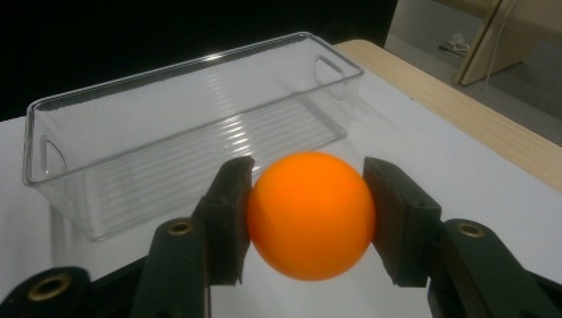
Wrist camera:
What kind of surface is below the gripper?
It is a white tabletop with a light wood-coloured edge.
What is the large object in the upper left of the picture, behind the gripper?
It is a clear plastic bin with an open top and cut-out handles.
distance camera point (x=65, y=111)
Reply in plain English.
23.7 cm.
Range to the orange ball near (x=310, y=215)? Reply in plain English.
Around 7.2 cm.
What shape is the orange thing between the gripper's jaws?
Round, like a sphere
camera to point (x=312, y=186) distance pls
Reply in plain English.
That's 7.3 cm.
